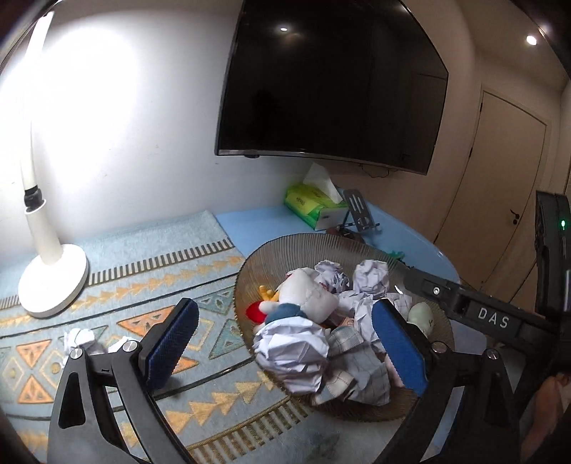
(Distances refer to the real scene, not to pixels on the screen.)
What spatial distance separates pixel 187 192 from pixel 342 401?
0.40 metres

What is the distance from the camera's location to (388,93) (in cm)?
40.1

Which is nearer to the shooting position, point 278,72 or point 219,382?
point 219,382

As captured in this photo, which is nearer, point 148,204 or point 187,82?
point 187,82

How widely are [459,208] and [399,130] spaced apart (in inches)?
78.44

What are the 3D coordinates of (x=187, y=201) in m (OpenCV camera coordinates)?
(-0.186, -0.070, 0.393)

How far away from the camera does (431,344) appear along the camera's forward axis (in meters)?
0.07

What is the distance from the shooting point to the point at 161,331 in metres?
0.07

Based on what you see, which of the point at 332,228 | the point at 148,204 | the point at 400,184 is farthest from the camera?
the point at 400,184

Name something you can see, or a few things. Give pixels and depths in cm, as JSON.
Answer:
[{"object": "crumpled paper ball", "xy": [291, 344], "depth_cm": 12.2}, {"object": "metal stand", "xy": [359, 214], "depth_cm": 41.6}, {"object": "green tissue box", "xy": [314, 207], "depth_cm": 45.8}, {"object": "round wicker basket", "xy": [250, 271], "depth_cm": 22.9}, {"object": "patterned mat", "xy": [143, 286], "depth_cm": 25.3}]

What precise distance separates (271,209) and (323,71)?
0.33 meters

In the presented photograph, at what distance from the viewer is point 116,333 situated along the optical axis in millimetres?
183

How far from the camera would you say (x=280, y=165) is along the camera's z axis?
484mm

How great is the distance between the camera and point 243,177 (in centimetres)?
44.6

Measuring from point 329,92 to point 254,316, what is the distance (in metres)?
0.37

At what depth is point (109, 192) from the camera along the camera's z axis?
283 millimetres

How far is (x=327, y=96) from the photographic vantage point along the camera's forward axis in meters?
0.32

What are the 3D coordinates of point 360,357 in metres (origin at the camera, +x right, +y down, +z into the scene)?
(0.066, 0.102, 0.158)
